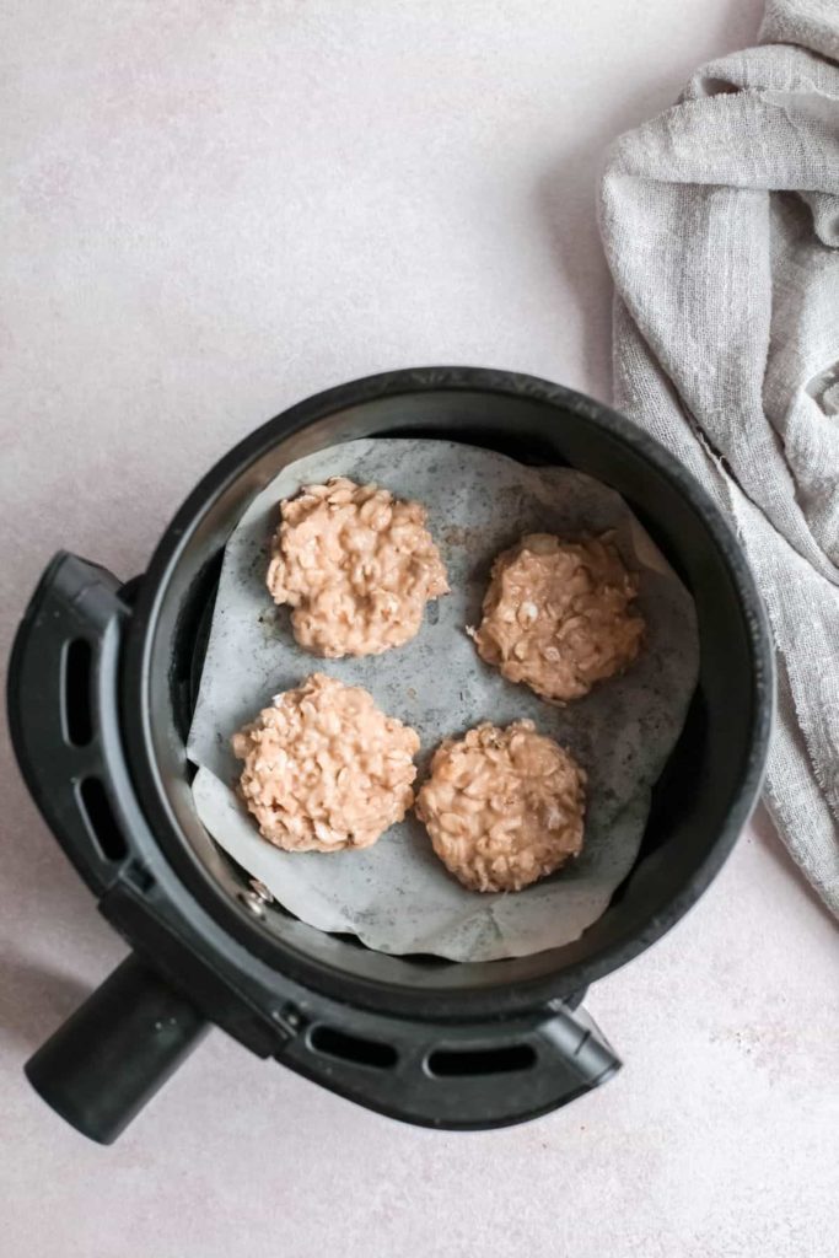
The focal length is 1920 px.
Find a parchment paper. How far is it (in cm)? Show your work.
Pixel: (450, 703)
Endpoints: (419, 949), (476, 447)
Apparent span = sqrt((476 - 419)**2 + (949 - 447)**2) = 505 px
Real span ~ 19.6 cm
Depth = focal length * real span / apparent span = 1920 * 19.6 / 505 = 74.5 cm
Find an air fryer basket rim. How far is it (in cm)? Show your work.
Pixel: (143, 694)
Endpoints: (429, 367), (429, 1011)
Apparent span = 1011 - 367 = 644 px
Real span ~ 21.8 cm
Depth = focal length * real span / apparent span = 1920 * 21.8 / 644 = 65.0 cm
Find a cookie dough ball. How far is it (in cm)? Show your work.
Pixel: (326, 768)
Endpoints: (237, 757), (415, 772)
Apparent span = sqrt((415 - 237)**2 + (772 - 757)**2) = 179 px
Real span ~ 6.8 cm
Depth = focal length * real span / apparent span = 1920 * 6.8 / 179 = 72.9 cm
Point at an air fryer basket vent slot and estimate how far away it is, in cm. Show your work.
Pixel: (480, 1060)
Endpoints: (425, 1063), (536, 1058)
Apparent span = sqrt((536 - 425)**2 + (1063 - 1058)**2) = 111 px
Real span ~ 3.8 cm
Depth = focal length * real span / apparent span = 1920 * 3.8 / 111 = 65.7 cm
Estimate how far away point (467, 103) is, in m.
0.803
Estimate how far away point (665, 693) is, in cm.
74.0
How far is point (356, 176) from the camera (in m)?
0.799
